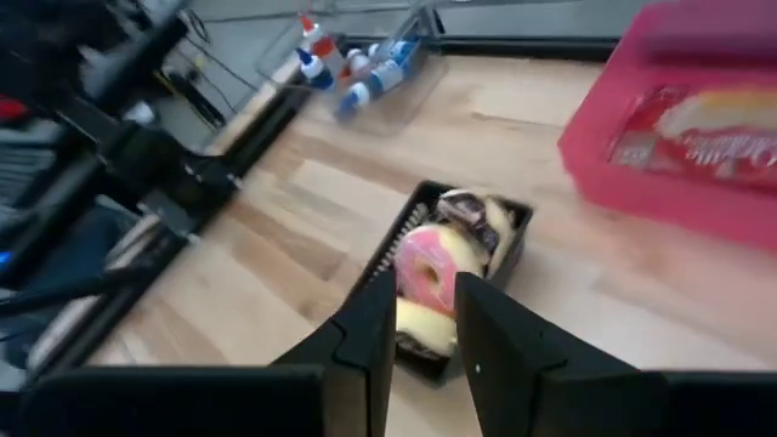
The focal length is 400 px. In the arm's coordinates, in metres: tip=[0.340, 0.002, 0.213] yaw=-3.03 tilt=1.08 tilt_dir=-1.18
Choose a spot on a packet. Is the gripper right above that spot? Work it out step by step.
Packet: at (708, 128)
Where the gripper would land: (557, 428)
Offset right in the picture ≈ 0.178 m
Offset up in the picture ≈ 0.217 m
Picture right, in the arm's axes = (cos(yaw), sin(yaw)) = (cos(-3.03), sin(-3.03)) = (-0.994, -0.111)
Picture up, in the arm's axes = (-sin(yaw), cos(yaw)) = (0.111, -0.994)
Move = offset right × picture right + offset up × picture up = 0.178 × (-0.994, -0.111) + 0.217 × (0.111, -0.994) = (-0.153, -0.235) m
New position = tip + move = (0.340, 0.002) + (-0.153, -0.235) = (0.187, -0.233) m
Distance to move = √((-0.153)² + (-0.235)²) = 0.280 m
Lined up (within 0.02 m)? 0.280 ≥ 0.02, so no
